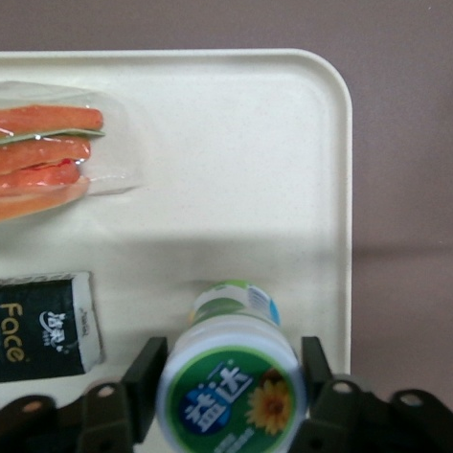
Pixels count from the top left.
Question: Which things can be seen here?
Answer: There is a tray, a clear bag of orange pieces, a dark packet with a pale end, a round-lidded container and a gripper's two fingers.

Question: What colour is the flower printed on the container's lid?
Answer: Yellow-orange

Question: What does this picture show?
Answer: A black gripper is at a white container with a green label, over a pale tray that also holds a clear bag of orange pieces and a dark packet.

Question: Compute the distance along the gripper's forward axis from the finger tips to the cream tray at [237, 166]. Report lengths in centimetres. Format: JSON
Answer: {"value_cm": 7.0}

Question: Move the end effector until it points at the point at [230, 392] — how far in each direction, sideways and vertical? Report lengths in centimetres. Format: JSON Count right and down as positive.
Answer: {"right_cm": -0.1, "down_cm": 0.4}

